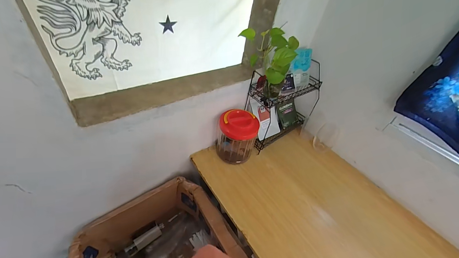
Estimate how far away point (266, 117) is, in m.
0.835
